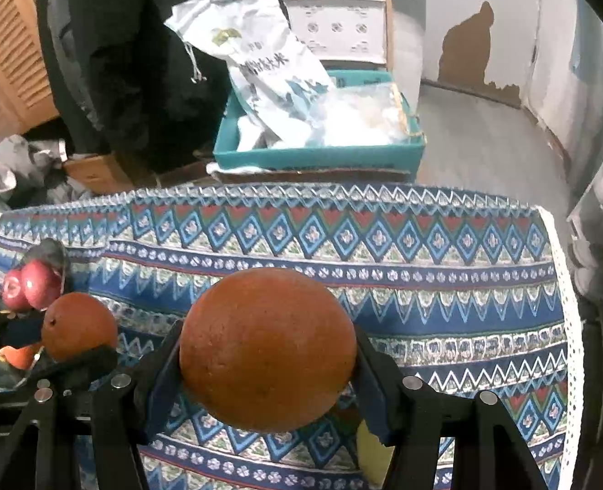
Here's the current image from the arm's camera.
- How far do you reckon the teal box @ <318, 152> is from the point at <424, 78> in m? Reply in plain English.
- Best guess: 1.288 m.
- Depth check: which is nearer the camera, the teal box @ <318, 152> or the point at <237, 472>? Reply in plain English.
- The point at <237, 472> is closer to the camera.
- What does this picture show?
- A black robotic gripper holds a round orange fruit above a table covered with a patterned blue cloth.
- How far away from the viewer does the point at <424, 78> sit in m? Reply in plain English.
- Somewhere near 1.231 m.
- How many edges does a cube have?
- A cube has 12 edges.
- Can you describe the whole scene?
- A black two-fingered gripper is holding an orange fruit over a table with a patterned cloth, and more fruit sits off to the left. Behind the table there is a container filled with plastic bags, with dark clothing beside it. A grey floor and a wall with a bare brownish patch can be seen at the upper right.
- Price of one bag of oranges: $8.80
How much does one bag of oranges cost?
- $8.80
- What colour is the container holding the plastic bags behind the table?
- The container is teal.
